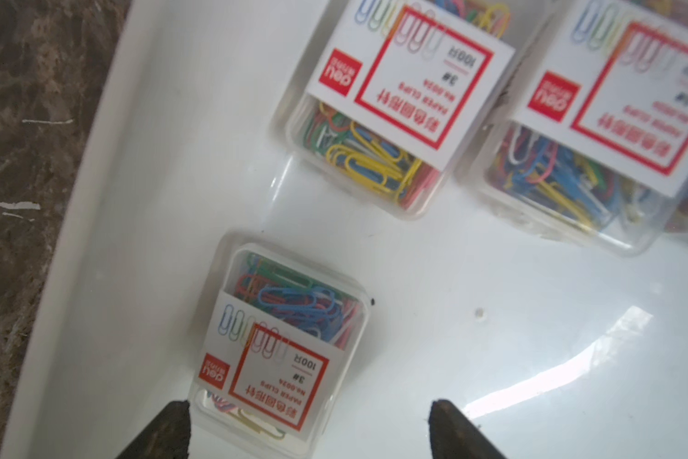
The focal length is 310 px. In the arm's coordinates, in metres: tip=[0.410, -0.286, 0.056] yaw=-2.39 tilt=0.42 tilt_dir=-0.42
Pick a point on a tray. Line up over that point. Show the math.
Tray: at (101, 279)
Where the gripper would land: (315, 394)
Offset right in the picture ≈ -0.106 m
Offset up in the picture ≈ 0.031 m
Picture right, in the arm's axes = (cos(yaw), sin(yaw)) = (cos(-2.39), sin(-2.39)) = (-0.731, -0.683)
Picture up, in the arm's axes = (-sin(yaw), cos(yaw)) = (0.683, -0.731)
Move = offset right × picture right + offset up × picture up = -0.106 × (-0.731, -0.683) + 0.031 × (0.683, -0.731) = (0.099, 0.050) m
Goal = tip + move = (0.410, -0.286) + (0.099, 0.050) = (0.509, -0.236) m
Distance to move = √(0.099² + 0.050²) = 0.111 m
Lined up before the move (within 0.02 m)? 0.111 ≥ 0.02, so no
